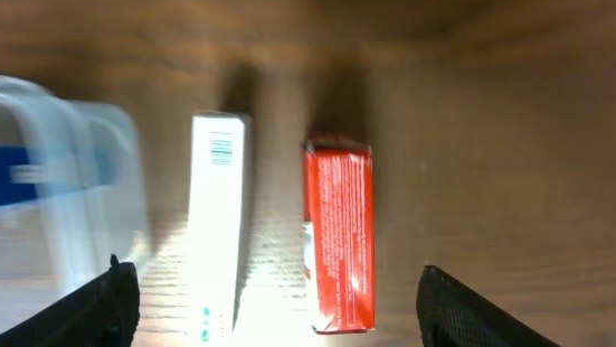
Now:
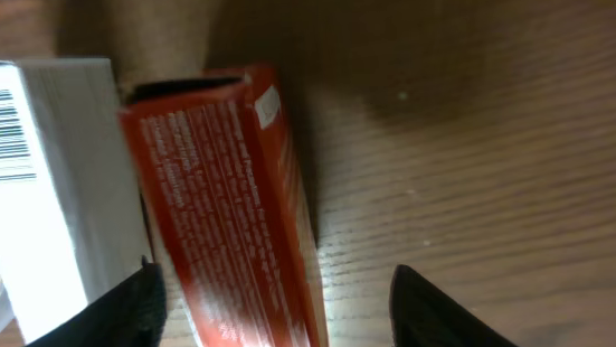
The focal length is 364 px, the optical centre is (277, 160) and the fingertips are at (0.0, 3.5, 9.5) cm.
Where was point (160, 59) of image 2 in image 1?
[282, 120]
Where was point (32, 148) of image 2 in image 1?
[234, 163]
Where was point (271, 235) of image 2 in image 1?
[365, 222]
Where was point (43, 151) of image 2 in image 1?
[239, 165]
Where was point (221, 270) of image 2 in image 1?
[337, 236]
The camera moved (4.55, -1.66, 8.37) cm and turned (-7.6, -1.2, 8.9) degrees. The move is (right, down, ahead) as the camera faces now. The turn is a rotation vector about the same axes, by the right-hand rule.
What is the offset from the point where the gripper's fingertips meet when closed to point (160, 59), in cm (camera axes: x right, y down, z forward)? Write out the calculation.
Same point in image 1: (282, 120)
Lens distortion: small
Without the rotation = (282, 120) rotated by (7.6, 1.2, -8.9) degrees = (280, 69)
Parallax in x = 280 - 160 = 120 px
Pixels from centre = 280 - 277 = 3 px
Depth = (focal length × move right - pixels from centre × move ahead) / parallax = (364 × 4.55 - 3 × 8.37) / 120 = (1656.2 - 25.11) / 120 = 1631.09 / 120 = 13.6 cm
Right of the camera = (x - centre x) × depth / focal length = (160 - 277) × 13.6 / 364 = -4.4 cm
Down from the camera = (y - centre y) × depth / focal length = (59 - 160) × 13.6 / 364 = -3.8 cm
Offset = (right, down, depth) - fingertips = (-4.4, -3.8, 13.6) - (0.0, 3.5, 9.5) = (-4.4, -7.3, 4.1) cm
Between the fingers? no
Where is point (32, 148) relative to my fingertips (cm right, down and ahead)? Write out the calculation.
Same point in image 1: (234, 163)
Lens distortion: small
Without the rotation = (234, 163) rotated by (7.6, 1.2, -8.9) degrees = (239, 121)
Parallax in x = 239 - 32 = 207 px
Pixels from centre = 239 - 277 = -38 px
Depth = (focal length × move right - pixels from centre × move ahead) / parallax = (364 × 4.55 - (-38) × 8.37) / 207 = (1656.2 - (-318.06)) / 207 = 1974.26 / 207 = 9.5 cm
Right of the camera = (x - centre x) × depth / focal length = (32 - 277) × 9.5 / 364 = -6.4 cm
Down from the camera = (y - centre y) × depth / focal length = (148 - 160) × 9.5 / 364 = -0.3 cm
Offset = (right, down, depth) - fingertips = (-6.4, -0.3, 9.5) - (0.0, 3.5, 9.5) = (-6.4, -3.8, 0.0) cm
Between the fingers? no
